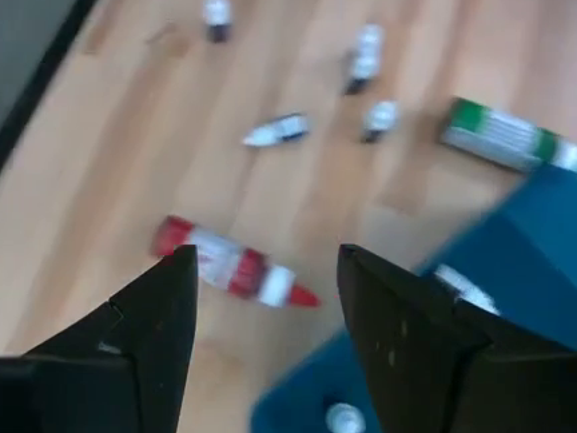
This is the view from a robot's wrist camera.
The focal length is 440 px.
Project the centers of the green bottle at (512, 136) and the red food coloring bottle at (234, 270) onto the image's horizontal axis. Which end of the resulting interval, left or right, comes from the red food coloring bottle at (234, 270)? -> left
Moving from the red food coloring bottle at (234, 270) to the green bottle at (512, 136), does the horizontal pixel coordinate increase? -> yes
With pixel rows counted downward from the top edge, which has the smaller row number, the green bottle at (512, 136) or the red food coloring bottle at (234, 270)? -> the green bottle
